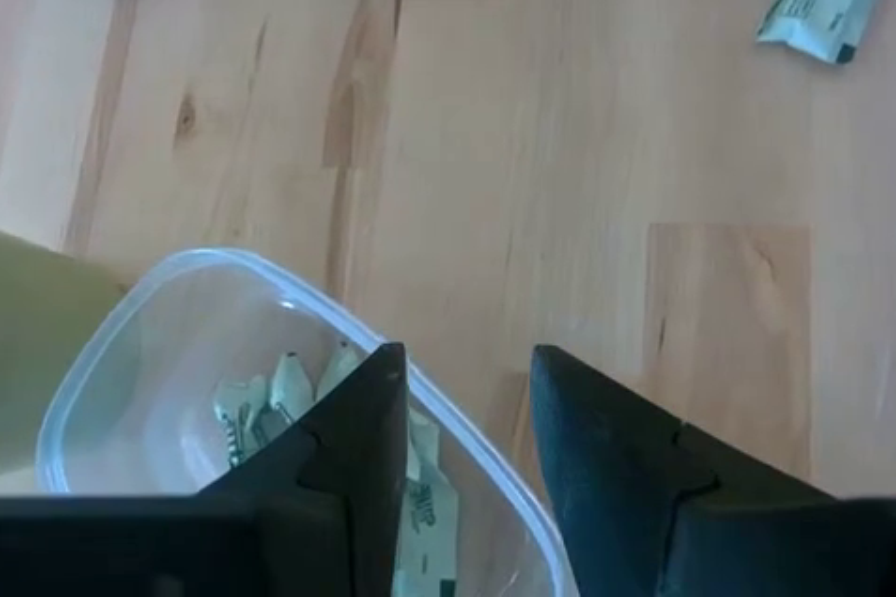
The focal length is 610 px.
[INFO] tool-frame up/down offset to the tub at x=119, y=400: down 63 millimeters
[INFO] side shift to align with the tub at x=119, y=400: left 115 millimeters
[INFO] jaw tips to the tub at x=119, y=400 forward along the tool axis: 87 millimeters
